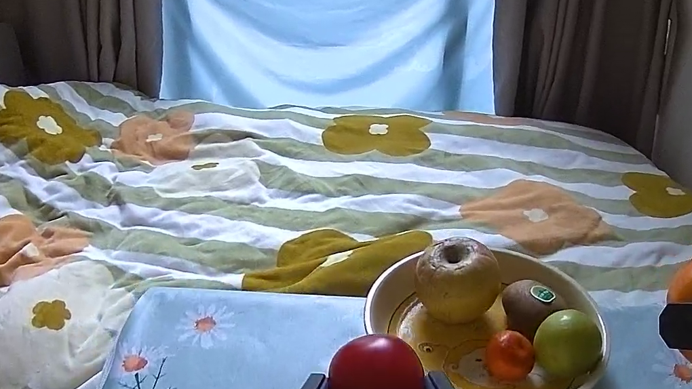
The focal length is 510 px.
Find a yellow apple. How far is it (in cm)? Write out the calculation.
Location: (457, 278)
Edges: (422, 304), (493, 255)
Apparent size = √((493 - 422)² + (304 - 255)²) = 86 px
True size ≈ 7.1 cm
Depth = focal length · true size / apparent size = 510 · 7.1 / 86 = 42.1 cm
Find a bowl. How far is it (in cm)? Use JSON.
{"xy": [387, 290], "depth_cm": 43.6}
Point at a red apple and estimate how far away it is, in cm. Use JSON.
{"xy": [376, 384], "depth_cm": 13.9}
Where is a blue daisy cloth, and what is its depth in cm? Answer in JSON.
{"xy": [223, 337], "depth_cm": 41.7}
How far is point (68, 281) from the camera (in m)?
0.733
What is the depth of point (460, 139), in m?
1.211
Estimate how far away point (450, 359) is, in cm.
39.9
